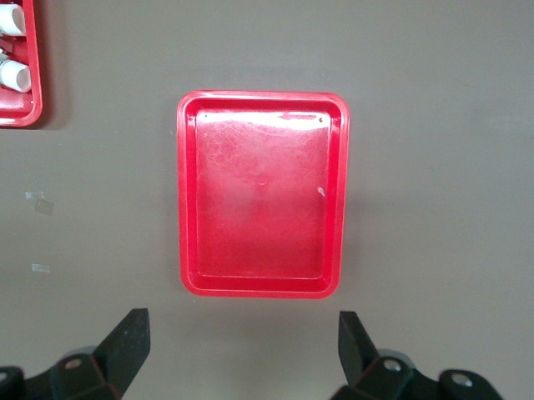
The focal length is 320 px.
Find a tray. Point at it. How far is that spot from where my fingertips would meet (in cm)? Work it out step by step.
Where the fingertips would meet: at (247, 318), depth ≈ 16.4 cm
Tray: at (262, 154), depth ≈ 52.8 cm
Forward = object depth - fingertip depth = 52.8 - 16.4 = 36.4 cm
Right of the fingertips ≈ 0.0 cm
Down from the fingertips ≈ -13.6 cm
Total distance = √(forward² + right² + down²) = √(36.4² + 0.0² + (-13.6)²) = 38.9 cm
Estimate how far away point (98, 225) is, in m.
0.555
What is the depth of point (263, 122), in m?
0.519
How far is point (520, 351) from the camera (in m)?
0.579
